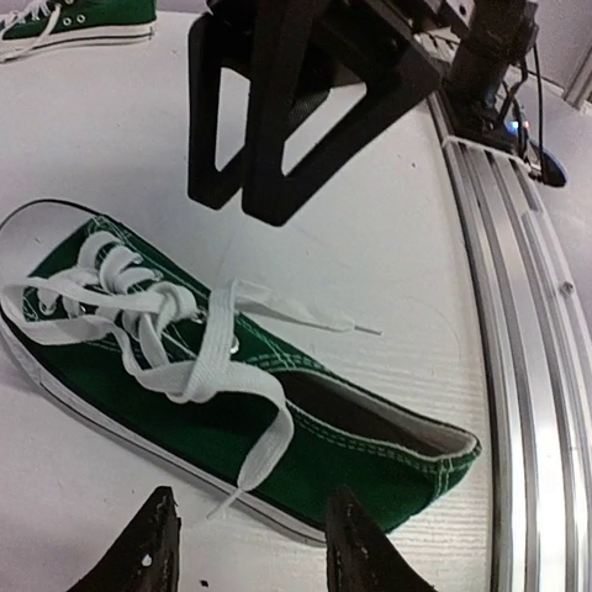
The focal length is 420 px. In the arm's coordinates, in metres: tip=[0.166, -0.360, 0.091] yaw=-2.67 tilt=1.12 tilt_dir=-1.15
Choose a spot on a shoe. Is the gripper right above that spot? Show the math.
Shoe: pixel (157, 357)
Spot straight below the gripper: (237, 532)
Gap right in the image ≈ -0.033 m
Gap up in the image ≈ 0.050 m
Image right, in the arm's axes = (cos(yaw), sin(yaw)) = (cos(-2.67), sin(-2.67)) = (-0.891, -0.454)
Image up, in the arm's axes = (-sin(yaw), cos(yaw)) = (0.454, -0.891)
Move = gap right × image right + gap up × image up = -0.033 × (-0.891, -0.454) + 0.050 × (0.454, -0.891) = (0.052, -0.030) m
Goal = tip + move = (0.166, -0.360) + (0.052, -0.030) = (0.218, -0.390) m
Length of the move = √(0.052² + (-0.030)²) = 0.060 m
Lined up (within 0.02 m)? 0.060 ≥ 0.02, so no
